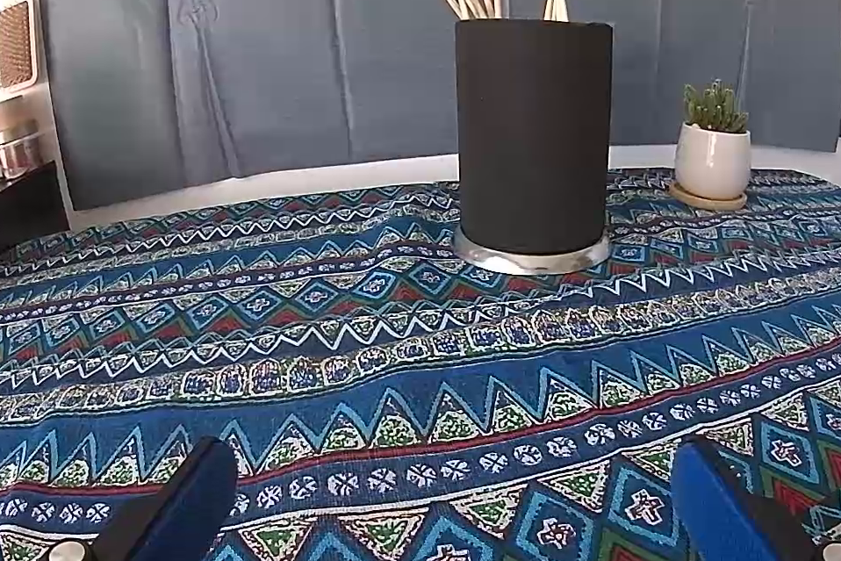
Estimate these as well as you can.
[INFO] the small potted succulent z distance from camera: 45 cm
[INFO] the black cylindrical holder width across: 10 cm
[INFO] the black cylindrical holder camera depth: 31 cm
